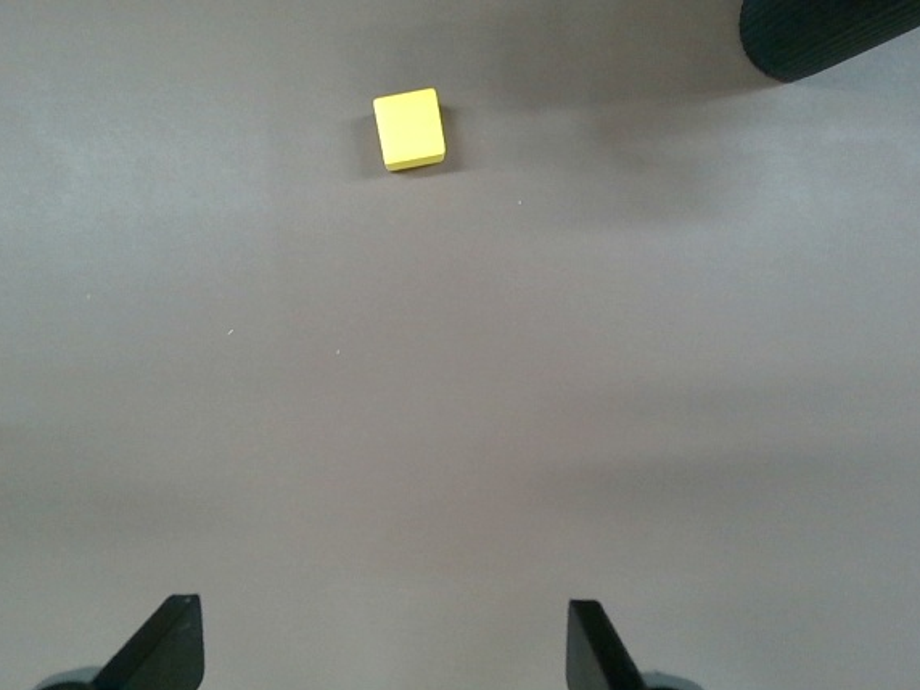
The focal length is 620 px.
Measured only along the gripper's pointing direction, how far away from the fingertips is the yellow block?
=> That'd be 35 centimeters.
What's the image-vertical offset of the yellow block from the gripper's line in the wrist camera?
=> 23 centimeters up in the wrist view.
